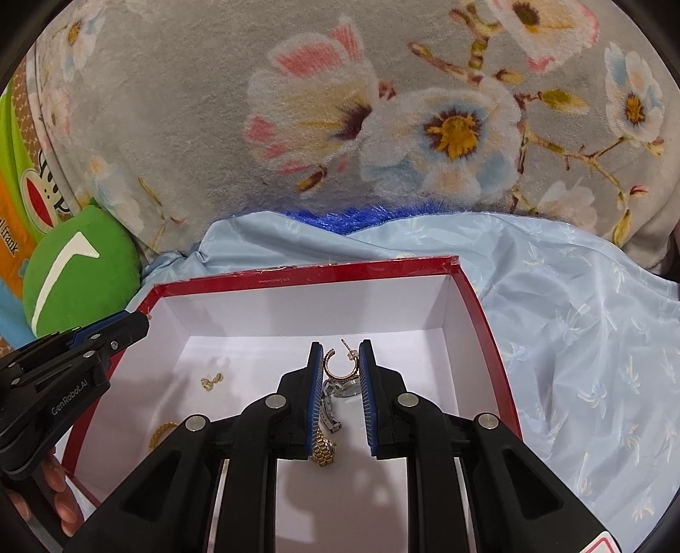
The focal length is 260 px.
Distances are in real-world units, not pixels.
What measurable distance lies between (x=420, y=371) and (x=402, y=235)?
0.164m

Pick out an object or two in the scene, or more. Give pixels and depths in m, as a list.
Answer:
- two-tone watch (328, 415): 0.200 m

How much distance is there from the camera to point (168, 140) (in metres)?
0.281

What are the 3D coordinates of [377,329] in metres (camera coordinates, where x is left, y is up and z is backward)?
(-0.037, -0.045, -0.265)

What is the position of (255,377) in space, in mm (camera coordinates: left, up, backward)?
(88, -93, -247)

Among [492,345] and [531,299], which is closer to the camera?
[492,345]

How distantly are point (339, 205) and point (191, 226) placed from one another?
0.871 feet

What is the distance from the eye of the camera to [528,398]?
0.178m

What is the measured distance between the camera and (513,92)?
187mm

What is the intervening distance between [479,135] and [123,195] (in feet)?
1.922

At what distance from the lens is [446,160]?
282 mm

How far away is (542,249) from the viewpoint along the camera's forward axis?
0.251 metres

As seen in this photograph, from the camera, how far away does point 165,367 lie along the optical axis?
0.254 m

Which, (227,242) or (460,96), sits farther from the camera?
(227,242)

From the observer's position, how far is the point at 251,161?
318 millimetres

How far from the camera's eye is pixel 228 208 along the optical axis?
38.5 cm

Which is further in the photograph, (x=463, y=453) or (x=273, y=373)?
(x=273, y=373)

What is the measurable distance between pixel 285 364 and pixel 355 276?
0.115 m
